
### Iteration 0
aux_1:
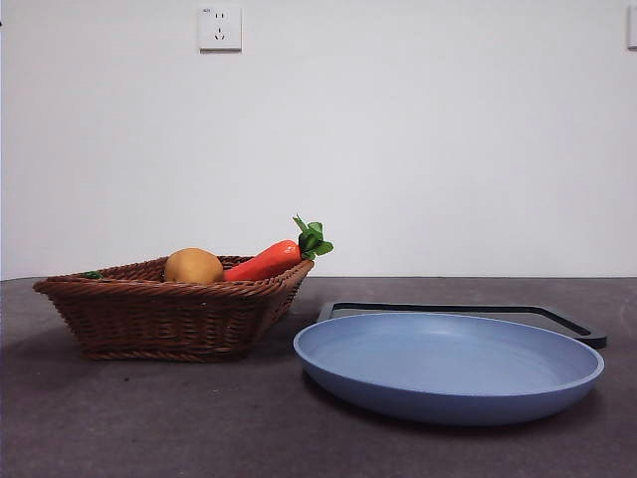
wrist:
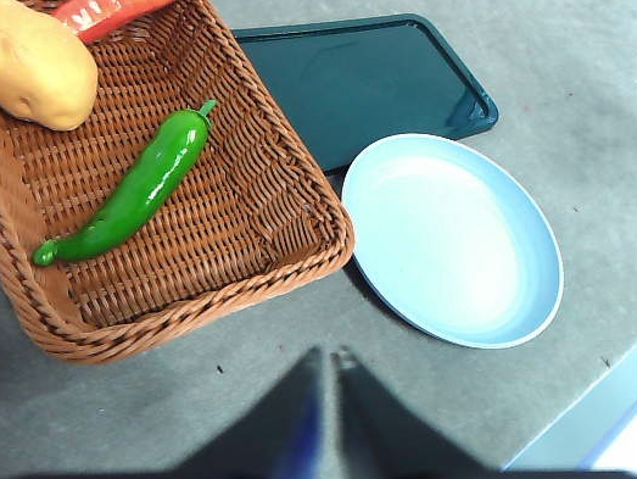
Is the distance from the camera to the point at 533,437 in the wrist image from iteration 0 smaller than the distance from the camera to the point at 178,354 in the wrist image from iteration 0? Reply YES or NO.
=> NO

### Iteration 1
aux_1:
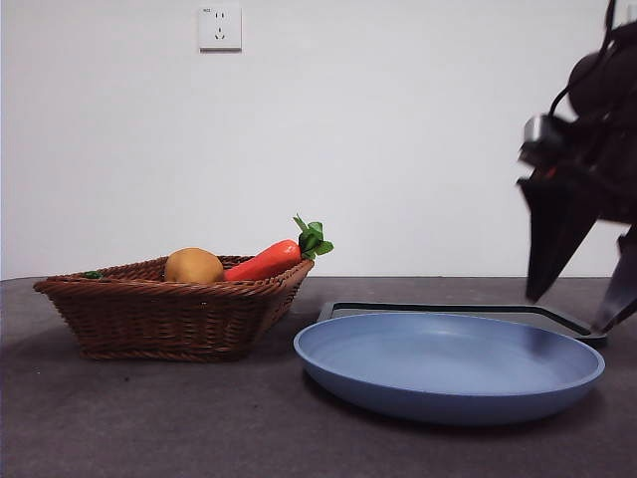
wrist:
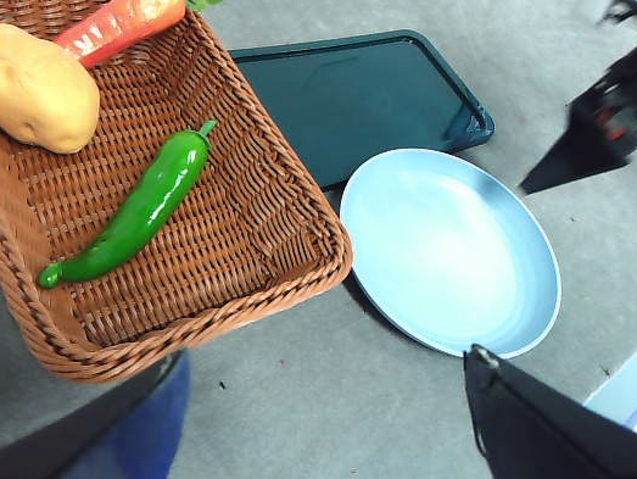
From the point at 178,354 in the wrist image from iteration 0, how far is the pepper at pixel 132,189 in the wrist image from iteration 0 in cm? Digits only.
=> 10.6
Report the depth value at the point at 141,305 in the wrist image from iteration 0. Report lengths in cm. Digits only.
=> 33.8

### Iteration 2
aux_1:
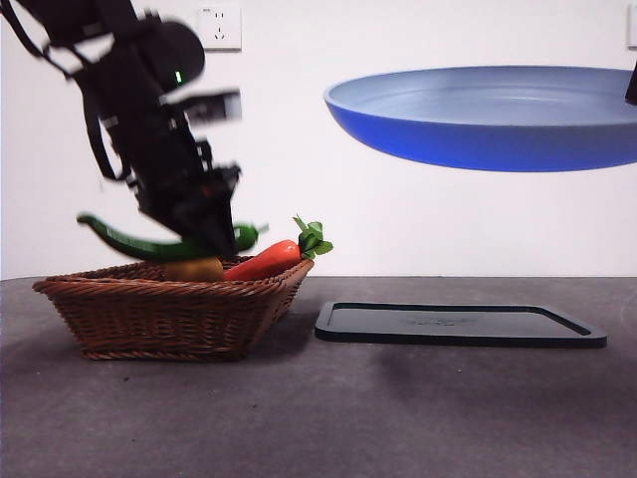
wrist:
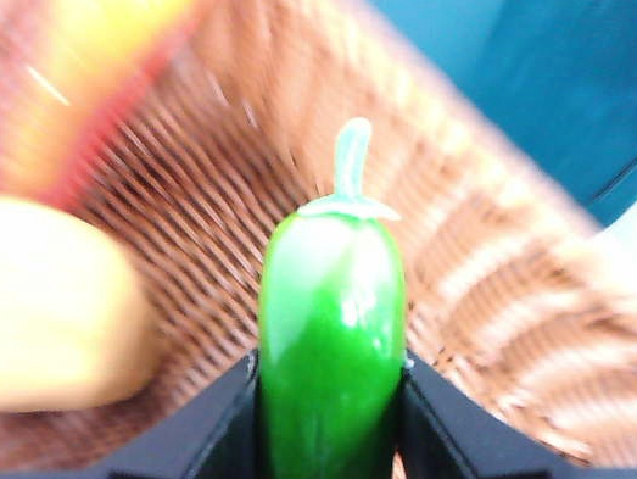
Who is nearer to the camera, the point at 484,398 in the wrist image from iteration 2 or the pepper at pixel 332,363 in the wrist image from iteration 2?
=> pepper at pixel 332,363 in the wrist image from iteration 2
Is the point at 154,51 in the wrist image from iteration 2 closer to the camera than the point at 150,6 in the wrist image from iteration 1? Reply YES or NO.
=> YES
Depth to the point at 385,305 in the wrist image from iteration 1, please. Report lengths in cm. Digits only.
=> 40.3
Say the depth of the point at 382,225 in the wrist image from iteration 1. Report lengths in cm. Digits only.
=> 45.5
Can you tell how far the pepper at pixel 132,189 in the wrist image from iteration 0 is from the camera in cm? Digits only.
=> 34.7
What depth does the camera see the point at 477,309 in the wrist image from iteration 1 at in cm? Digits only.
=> 44.0
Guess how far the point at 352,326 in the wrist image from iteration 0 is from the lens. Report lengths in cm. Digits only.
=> 38.8
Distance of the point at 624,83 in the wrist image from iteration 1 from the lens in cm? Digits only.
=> 38.0
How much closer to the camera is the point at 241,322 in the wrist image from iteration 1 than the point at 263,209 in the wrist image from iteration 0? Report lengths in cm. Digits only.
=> 8.6
